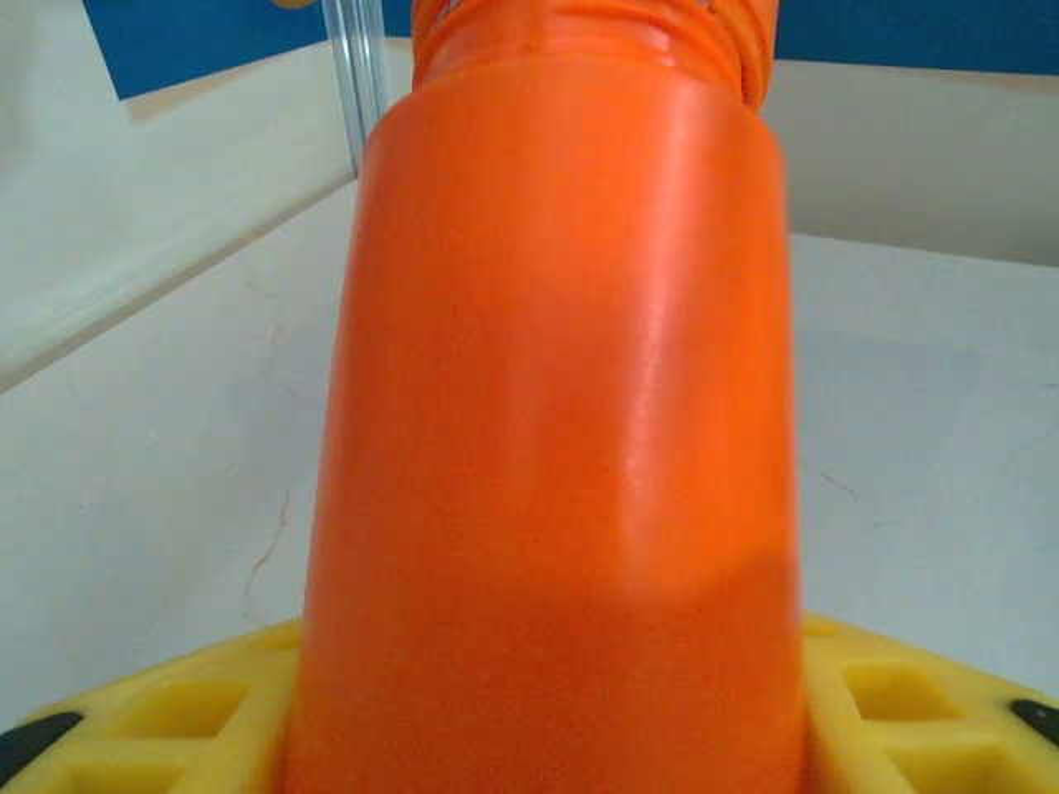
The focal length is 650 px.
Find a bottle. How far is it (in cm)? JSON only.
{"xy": [556, 414], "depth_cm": 5.4}
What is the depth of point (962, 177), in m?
0.54
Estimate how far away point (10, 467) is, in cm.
33.5
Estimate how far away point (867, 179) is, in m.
0.56
